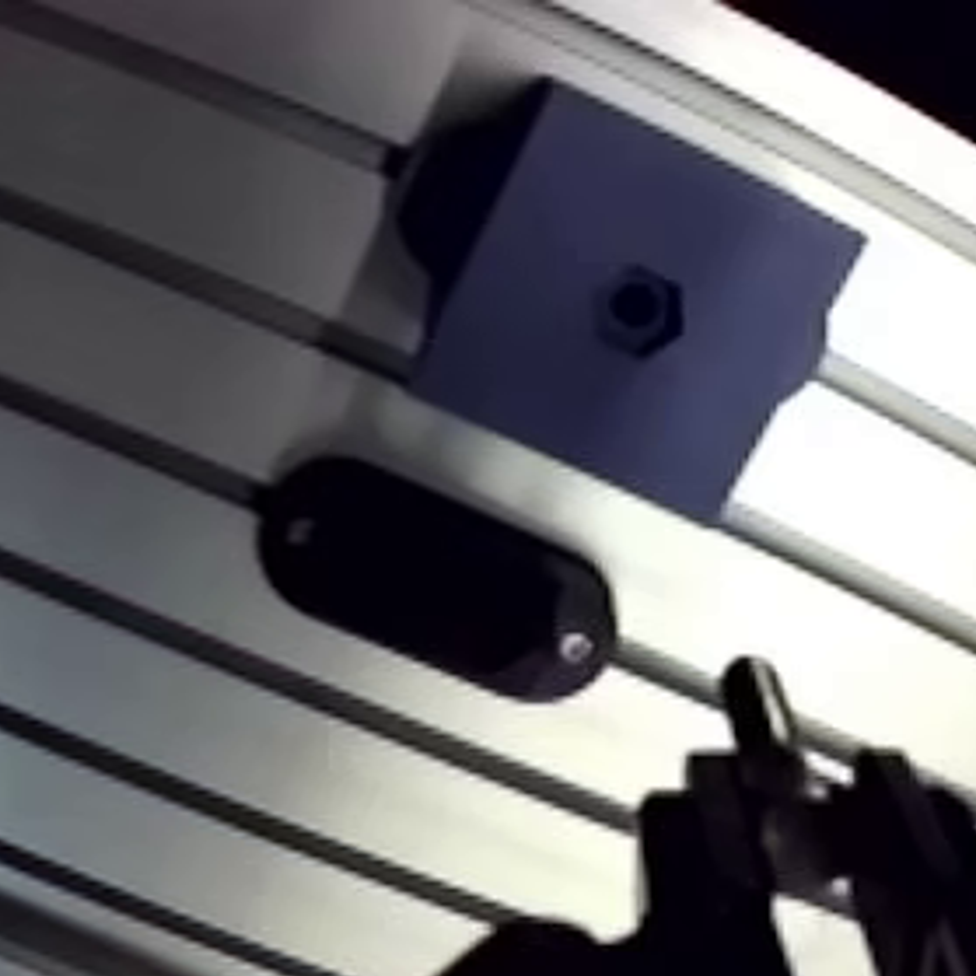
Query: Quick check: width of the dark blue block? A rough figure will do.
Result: 7 centimetres
